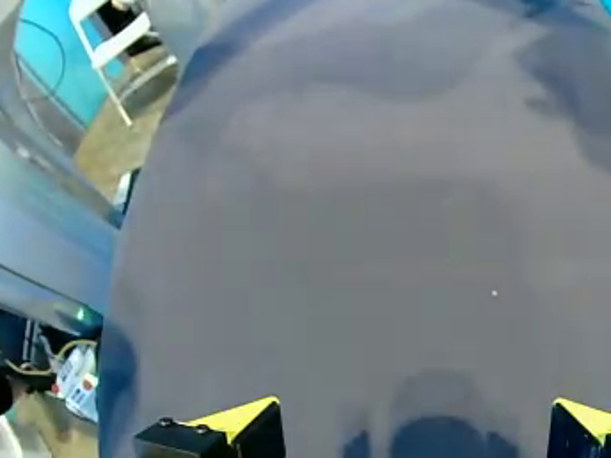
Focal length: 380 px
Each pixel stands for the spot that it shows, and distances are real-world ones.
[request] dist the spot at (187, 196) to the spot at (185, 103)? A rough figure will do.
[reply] 17 centimeters
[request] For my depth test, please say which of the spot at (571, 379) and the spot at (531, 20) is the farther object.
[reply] the spot at (531, 20)
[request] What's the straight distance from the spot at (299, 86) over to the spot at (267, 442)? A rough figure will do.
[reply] 40 centimeters
